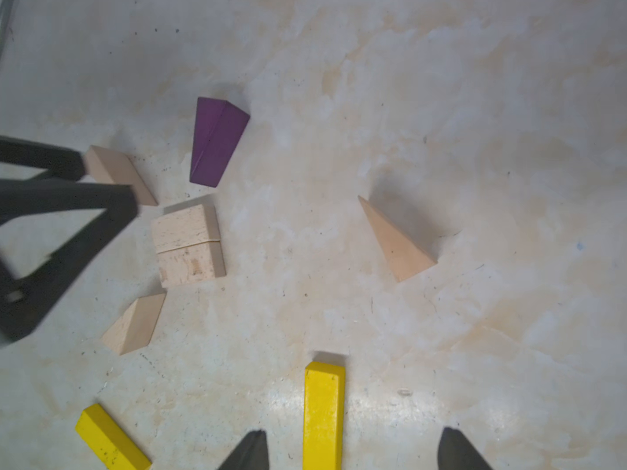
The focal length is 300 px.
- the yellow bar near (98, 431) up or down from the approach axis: down
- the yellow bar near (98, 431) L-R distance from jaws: 274 mm to the left
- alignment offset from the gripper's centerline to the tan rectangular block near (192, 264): 141 mm to the left and 28 mm down
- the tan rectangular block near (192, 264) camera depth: 253 mm
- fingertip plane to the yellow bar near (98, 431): 140 mm
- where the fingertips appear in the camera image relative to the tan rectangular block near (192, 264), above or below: below
